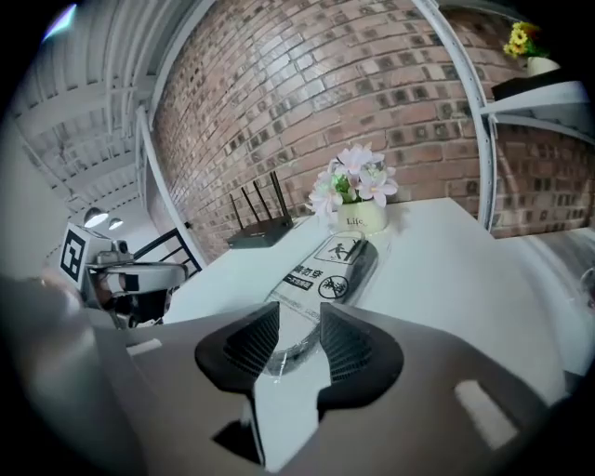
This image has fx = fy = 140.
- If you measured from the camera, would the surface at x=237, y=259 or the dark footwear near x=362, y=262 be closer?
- Pretty sure it's the dark footwear near x=362, y=262.
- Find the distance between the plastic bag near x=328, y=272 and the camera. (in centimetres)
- Somewhere near 19 cm.
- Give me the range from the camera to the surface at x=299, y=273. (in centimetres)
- Around 21 cm.
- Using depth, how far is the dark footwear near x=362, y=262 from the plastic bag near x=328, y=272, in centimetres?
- 6 cm or so.
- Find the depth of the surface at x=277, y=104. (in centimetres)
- Estimated at 43 cm.
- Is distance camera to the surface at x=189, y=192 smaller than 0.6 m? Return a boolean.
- false
